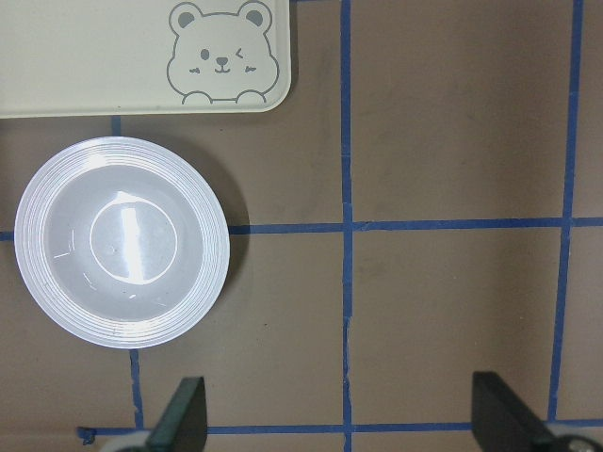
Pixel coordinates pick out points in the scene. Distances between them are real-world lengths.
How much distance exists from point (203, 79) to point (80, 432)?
0.43 m

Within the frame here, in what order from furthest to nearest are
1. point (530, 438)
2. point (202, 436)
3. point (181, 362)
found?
point (181, 362) > point (202, 436) > point (530, 438)

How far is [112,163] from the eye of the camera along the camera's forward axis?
440mm

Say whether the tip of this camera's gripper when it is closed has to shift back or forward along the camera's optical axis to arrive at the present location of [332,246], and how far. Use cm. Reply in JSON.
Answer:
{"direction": "forward", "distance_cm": 31.9}

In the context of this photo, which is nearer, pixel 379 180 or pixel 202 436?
pixel 202 436

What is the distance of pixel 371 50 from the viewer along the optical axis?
1.472ft

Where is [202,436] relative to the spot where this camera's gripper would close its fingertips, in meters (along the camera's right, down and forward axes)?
(-0.044, 0.010, -0.019)

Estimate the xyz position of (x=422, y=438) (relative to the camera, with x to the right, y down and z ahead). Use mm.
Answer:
(139, 249, 512)

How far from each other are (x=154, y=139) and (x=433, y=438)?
18.25 inches

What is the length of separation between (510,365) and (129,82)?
51.9 centimetres

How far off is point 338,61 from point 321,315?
27.4 centimetres

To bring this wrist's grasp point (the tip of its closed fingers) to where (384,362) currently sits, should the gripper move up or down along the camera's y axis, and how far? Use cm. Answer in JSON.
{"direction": "down", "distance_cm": 9.7}

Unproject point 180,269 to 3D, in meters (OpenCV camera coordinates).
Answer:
(-0.134, 0.048, 0.476)

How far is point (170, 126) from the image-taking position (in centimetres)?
46.3

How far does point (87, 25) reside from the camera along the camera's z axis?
17.57 inches

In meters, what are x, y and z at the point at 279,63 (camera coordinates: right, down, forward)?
(-0.025, -0.167, 0.450)

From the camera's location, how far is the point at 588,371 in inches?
19.60

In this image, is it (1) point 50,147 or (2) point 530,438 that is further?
(1) point 50,147

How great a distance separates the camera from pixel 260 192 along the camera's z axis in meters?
0.47

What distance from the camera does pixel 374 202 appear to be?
18.58 inches

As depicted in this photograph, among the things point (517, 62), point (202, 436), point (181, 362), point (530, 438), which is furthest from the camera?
point (181, 362)

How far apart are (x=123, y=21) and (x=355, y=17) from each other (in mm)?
236

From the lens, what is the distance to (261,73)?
452 millimetres

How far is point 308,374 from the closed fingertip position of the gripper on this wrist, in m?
0.36

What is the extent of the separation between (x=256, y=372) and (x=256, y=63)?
339 millimetres

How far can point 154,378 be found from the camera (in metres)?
0.51

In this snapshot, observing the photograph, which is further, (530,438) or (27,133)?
(27,133)
